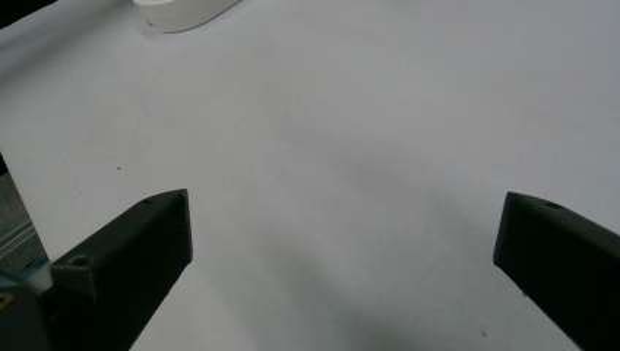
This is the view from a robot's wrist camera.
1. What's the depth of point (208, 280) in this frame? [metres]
0.162 metres
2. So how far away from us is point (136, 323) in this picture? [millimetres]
69 millimetres
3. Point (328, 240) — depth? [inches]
6.3 inches
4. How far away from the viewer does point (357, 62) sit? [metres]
0.229 metres
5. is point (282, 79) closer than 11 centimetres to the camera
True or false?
false
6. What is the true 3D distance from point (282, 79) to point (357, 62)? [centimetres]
5.6 centimetres
